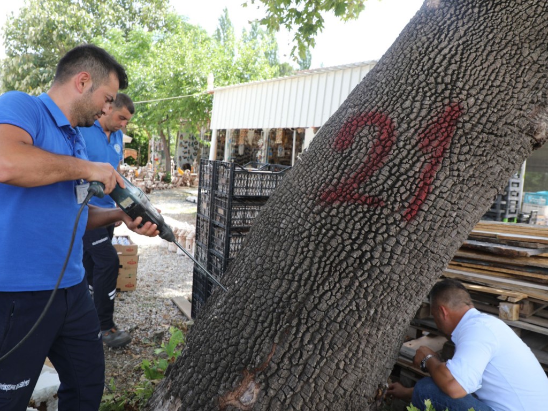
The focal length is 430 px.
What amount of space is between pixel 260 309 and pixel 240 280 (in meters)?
0.21

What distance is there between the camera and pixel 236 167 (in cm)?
406

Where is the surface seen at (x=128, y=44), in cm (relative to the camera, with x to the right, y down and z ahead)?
(-722, -799, 2151)

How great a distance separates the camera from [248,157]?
18.4 meters

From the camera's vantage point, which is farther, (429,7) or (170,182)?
(170,182)

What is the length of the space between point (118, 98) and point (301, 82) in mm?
6519

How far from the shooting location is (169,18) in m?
26.0

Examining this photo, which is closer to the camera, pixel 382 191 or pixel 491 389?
pixel 382 191

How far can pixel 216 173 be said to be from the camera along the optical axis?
14.2 feet

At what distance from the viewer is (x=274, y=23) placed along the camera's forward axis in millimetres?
5621

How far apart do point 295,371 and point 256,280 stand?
43cm

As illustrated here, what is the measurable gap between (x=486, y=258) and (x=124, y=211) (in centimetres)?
284

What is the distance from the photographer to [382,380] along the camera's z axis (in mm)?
2073

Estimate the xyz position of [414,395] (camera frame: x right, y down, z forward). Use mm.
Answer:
(909, 1228, 2799)

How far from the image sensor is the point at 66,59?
2.02 m

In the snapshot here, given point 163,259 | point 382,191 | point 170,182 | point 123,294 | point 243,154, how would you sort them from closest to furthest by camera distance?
point 382,191
point 123,294
point 163,259
point 243,154
point 170,182

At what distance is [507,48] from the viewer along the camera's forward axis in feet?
5.95

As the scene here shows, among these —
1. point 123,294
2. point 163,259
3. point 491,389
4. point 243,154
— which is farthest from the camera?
point 243,154

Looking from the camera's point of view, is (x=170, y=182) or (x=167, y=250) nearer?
(x=167, y=250)

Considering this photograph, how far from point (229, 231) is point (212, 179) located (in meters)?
0.64

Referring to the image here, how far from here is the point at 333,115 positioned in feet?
7.24

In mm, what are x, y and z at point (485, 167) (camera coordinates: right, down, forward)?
(902, -161, 1847)

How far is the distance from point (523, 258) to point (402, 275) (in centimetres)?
201
